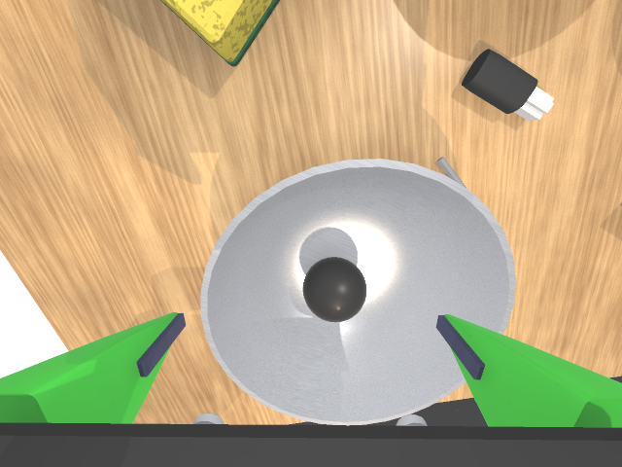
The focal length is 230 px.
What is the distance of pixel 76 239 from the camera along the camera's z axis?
158mm

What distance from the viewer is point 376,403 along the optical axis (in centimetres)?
14.2

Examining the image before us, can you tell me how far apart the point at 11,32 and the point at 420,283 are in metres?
0.27

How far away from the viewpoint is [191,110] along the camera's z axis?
13.4 centimetres

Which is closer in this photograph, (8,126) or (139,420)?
(8,126)

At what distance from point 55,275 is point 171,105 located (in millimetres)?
150

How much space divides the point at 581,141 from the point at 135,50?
0.27m

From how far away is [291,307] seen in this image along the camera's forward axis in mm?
166

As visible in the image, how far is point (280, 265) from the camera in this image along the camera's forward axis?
0.16 meters

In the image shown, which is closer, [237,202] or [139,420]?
[237,202]

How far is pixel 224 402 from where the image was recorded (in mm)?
210

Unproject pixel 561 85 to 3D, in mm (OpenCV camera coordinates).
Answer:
(144, -85, 133)

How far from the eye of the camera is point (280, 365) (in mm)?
148

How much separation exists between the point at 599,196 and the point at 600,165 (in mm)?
21

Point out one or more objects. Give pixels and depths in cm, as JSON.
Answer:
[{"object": "bowl", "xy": [403, 266], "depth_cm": 16.0}, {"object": "ball", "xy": [334, 289], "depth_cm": 12.7}, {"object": "plug", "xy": [506, 87], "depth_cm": 12.1}]

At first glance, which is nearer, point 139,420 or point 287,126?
point 287,126

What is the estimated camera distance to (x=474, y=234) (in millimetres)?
112

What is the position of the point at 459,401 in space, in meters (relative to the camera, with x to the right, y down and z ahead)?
(1.005, 1.136, 1.570)
